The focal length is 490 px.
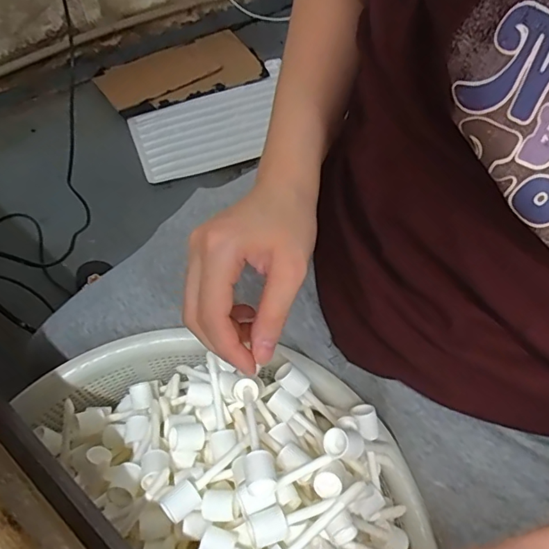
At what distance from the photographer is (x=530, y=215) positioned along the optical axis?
0.704ft

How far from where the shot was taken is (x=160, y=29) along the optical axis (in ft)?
4.610

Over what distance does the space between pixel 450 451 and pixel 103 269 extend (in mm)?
910

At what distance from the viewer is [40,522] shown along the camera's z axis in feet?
0.690

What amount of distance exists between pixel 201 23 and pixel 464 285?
142.9cm

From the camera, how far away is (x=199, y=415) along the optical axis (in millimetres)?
368

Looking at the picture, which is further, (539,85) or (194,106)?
(194,106)

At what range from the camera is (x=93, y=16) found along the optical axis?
127.9 cm

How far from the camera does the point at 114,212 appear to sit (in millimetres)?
1107

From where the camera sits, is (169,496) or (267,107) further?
(267,107)

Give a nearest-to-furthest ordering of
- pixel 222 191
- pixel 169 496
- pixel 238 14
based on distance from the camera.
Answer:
pixel 169 496 → pixel 222 191 → pixel 238 14

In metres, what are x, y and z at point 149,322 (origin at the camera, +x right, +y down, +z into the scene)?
(-0.107, 0.041, 0.415)

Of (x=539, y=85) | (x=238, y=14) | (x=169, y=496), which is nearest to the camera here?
(x=539, y=85)

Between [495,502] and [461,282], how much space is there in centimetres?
14.9

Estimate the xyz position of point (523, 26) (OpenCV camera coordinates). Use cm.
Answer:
(9.2, -9.2, 18.0)

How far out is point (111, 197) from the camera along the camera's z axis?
1.103 m

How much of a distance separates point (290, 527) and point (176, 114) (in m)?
1.208

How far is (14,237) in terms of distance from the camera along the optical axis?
1127mm

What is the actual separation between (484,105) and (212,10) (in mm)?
1449

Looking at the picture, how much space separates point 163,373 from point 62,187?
0.907 metres

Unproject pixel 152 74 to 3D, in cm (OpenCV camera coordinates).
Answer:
(-36.5, -60.0, 145.6)

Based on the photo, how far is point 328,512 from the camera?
0.294 meters

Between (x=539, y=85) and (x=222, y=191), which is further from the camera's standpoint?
(x=222, y=191)
